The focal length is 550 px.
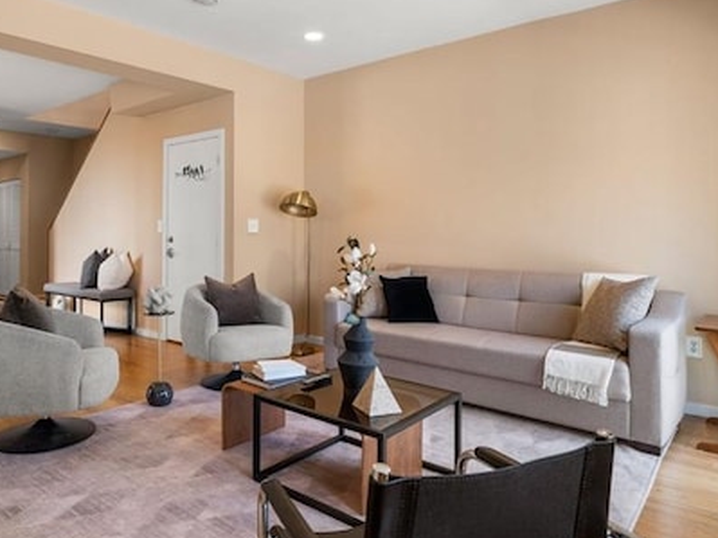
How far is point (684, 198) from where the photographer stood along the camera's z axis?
12.1 ft

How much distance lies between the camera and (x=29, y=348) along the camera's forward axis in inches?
98.6

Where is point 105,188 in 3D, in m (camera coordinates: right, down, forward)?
(-2.98, -0.94, 6.02)

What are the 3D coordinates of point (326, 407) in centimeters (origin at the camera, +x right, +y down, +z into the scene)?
(-15, 58, 238)

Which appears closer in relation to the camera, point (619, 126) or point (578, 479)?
point (578, 479)

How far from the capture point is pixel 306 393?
2576 mm

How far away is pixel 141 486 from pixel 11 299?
120 cm

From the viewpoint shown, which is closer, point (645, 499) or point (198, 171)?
point (645, 499)

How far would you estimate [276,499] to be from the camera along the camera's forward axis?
1.23 metres

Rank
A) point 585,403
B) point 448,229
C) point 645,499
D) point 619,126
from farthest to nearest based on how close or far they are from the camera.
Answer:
point 448,229
point 619,126
point 585,403
point 645,499

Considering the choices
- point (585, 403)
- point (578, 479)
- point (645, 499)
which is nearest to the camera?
point (578, 479)

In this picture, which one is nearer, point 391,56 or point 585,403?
point 585,403

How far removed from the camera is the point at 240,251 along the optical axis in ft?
15.5

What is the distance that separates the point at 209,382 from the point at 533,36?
11.2ft

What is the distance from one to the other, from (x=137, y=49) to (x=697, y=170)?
3.73 m

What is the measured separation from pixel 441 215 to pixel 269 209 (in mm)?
1540

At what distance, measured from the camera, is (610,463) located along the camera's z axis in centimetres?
115

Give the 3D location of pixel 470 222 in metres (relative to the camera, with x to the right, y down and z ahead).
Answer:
(0.85, -0.38, 4.48)

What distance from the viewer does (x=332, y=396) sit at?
2.54 meters

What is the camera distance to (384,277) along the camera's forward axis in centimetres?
427

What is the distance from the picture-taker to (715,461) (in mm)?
3077

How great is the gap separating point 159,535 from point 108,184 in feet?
16.1

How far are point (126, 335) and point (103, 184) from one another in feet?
5.96
